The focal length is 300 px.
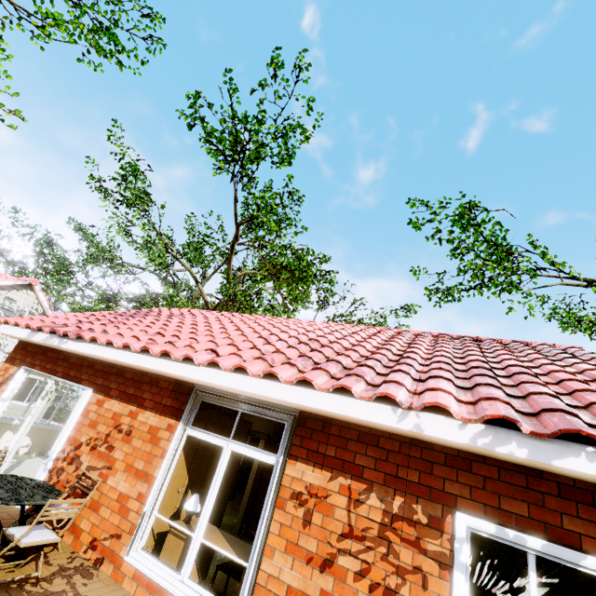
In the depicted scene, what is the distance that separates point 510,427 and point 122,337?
6.57m

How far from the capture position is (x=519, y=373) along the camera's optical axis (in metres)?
4.39

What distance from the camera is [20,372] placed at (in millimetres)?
7270

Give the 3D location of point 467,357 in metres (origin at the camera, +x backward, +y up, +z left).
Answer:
(-5.44, -1.08, -3.10)

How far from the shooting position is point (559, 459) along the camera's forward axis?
2576 mm

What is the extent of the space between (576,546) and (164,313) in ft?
34.5

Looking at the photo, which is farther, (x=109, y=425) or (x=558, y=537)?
(x=109, y=425)

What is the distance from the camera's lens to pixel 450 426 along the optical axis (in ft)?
9.80

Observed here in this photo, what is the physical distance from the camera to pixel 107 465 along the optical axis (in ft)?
16.5

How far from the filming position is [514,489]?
304 centimetres

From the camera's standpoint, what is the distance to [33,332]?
6.81m

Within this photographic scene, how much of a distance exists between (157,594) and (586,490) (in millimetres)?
4999

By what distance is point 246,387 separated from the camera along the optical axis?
4059 millimetres

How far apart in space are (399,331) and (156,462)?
285 inches

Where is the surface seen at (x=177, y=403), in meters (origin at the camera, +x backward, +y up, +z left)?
(-5.12, -1.82, 2.07)

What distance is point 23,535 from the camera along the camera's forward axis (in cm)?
336

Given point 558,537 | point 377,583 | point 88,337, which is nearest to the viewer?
point 558,537

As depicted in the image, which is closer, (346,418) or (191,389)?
(346,418)

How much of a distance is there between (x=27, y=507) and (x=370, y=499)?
5.94 m

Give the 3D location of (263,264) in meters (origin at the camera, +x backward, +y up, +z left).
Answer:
(-19.73, 2.19, 2.31)

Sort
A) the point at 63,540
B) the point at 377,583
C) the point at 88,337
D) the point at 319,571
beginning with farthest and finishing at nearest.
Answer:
the point at 88,337
the point at 63,540
the point at 319,571
the point at 377,583

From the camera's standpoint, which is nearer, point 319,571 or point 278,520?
point 319,571

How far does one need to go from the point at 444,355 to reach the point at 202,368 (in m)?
4.12
